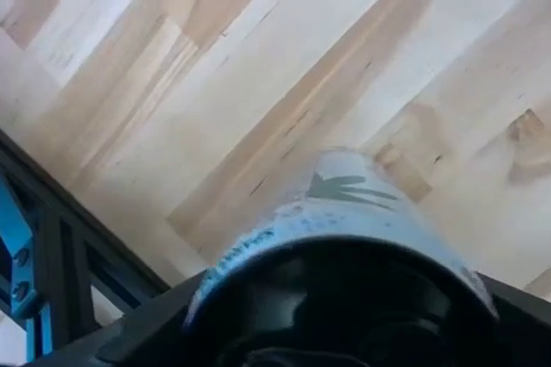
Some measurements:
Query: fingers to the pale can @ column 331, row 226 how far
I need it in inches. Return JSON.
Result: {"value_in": 2.1}
